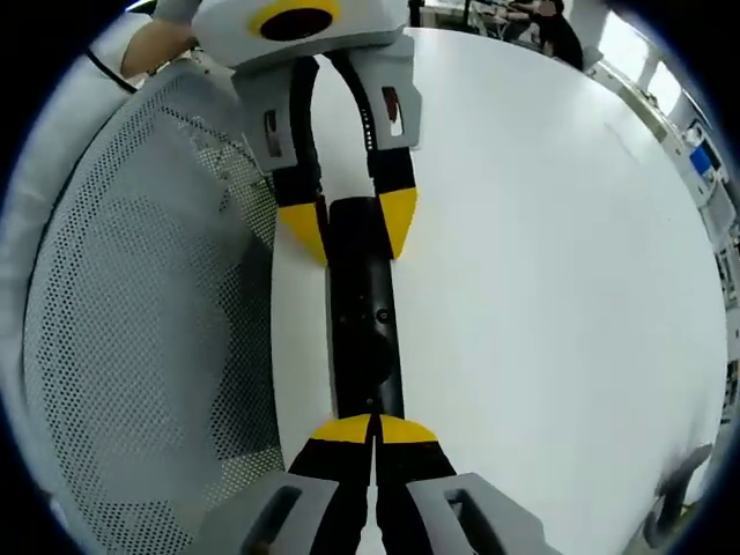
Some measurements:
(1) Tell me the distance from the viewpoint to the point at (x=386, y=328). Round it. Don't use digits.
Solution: five inches
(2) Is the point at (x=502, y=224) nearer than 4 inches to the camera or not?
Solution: no
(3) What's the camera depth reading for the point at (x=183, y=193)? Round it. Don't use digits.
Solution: six inches
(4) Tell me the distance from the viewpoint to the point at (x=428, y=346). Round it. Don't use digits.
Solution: six inches
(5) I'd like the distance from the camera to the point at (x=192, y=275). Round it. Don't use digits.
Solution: seven inches
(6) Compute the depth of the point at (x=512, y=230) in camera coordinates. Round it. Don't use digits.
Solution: six inches
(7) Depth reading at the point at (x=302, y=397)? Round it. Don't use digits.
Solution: six inches
